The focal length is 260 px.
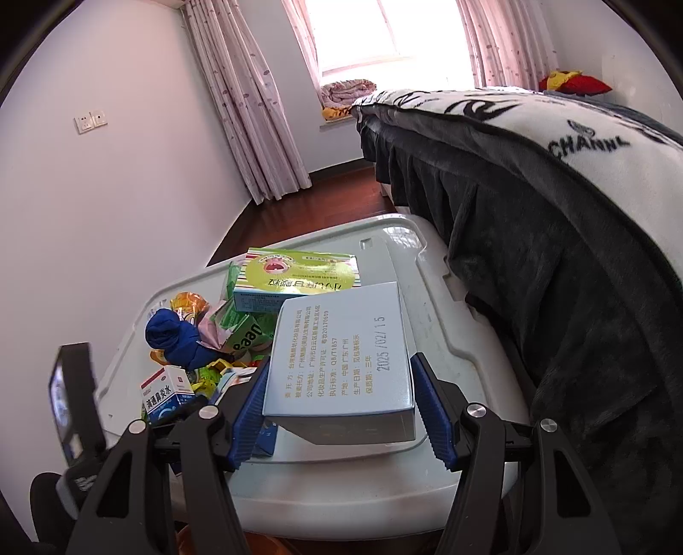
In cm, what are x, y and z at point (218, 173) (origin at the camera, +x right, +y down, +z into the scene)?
(-82.4, -80.1, 143.9)

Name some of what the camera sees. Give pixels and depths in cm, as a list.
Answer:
- pale blue box (341, 358): 10.2 cm

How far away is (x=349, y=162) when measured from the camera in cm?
191.6

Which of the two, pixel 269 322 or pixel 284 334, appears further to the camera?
pixel 269 322

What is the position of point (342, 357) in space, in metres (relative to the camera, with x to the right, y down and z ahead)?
(-0.001, 0.024, 0.102)

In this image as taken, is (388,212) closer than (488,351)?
No

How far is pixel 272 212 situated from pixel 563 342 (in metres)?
1.872

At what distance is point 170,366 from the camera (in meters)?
0.212

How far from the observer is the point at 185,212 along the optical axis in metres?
1.083

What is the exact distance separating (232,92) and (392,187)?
1704 mm

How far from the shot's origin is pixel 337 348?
105mm

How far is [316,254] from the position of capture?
0.328m

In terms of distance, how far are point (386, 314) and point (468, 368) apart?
0.150 metres

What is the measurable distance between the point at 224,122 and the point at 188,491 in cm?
213.1

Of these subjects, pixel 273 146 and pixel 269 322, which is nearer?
pixel 269 322

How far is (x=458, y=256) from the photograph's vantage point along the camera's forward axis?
0.270 metres

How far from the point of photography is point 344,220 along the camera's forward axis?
1.337 m

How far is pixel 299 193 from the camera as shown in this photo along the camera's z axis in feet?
6.268
